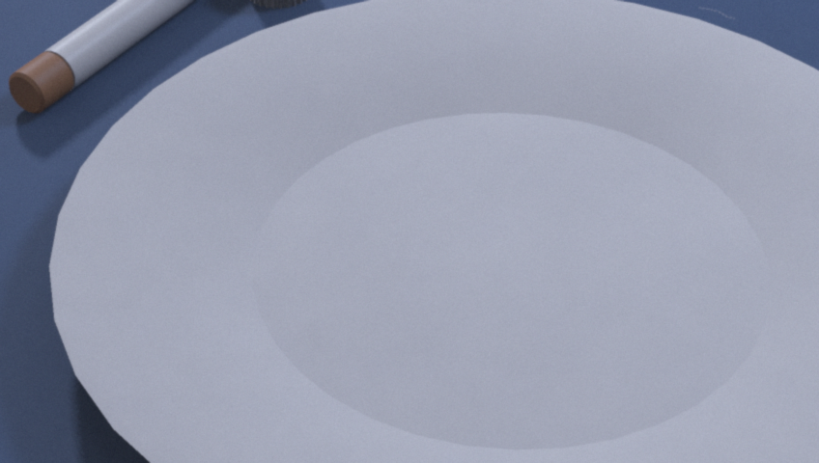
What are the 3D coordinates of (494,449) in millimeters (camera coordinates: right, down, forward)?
(20, 51, 376)

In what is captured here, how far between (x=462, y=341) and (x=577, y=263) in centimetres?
4.4

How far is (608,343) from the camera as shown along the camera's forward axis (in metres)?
0.404

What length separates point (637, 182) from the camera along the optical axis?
0.455m

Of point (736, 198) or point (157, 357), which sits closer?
point (157, 357)

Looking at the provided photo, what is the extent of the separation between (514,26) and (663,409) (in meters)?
0.161

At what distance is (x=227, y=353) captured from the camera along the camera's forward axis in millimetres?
394

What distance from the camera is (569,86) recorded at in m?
0.486

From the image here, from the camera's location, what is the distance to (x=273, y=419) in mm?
375

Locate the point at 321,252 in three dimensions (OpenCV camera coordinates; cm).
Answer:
(-2.4, 0.6, 43.1)

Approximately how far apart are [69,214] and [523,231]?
0.402 feet

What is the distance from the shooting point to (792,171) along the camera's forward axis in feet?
1.475

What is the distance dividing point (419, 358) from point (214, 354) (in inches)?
2.00

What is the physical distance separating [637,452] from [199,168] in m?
0.153

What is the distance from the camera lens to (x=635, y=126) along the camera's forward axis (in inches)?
18.68

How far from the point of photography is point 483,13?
0.506 m

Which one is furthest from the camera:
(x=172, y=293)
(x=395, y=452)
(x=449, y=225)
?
(x=449, y=225)

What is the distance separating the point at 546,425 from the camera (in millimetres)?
382

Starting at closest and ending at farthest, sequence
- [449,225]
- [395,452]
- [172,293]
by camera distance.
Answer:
[395,452]
[172,293]
[449,225]

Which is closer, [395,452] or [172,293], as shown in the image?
[395,452]

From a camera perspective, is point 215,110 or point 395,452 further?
point 215,110

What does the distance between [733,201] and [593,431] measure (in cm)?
10.0

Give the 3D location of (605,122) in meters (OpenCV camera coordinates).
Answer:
(0.058, -0.032, 0.477)
